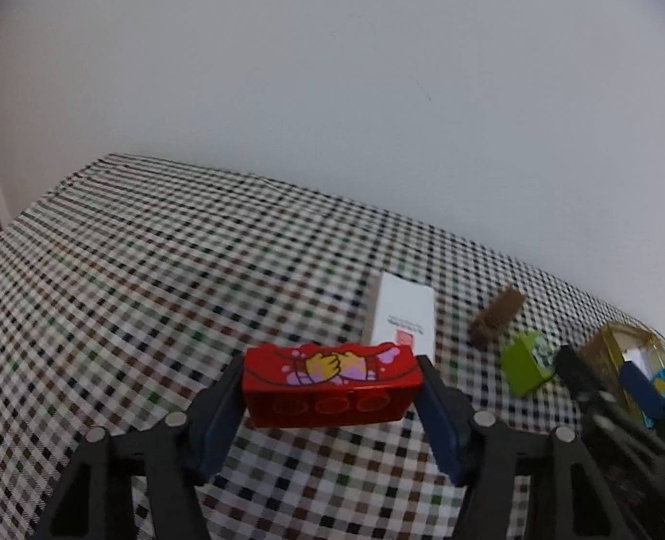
What distance is point (508, 283) from the camera at? 27.7 cm
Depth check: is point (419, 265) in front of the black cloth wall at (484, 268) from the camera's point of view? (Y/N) I don't see the black cloth wall anywhere in the frame.
Point (118, 162) is it farther from camera than point (197, 335)? (Y/N) Y
Point to the checked tablecloth, then give the depth in cm. (145, 293), 17.7 cm
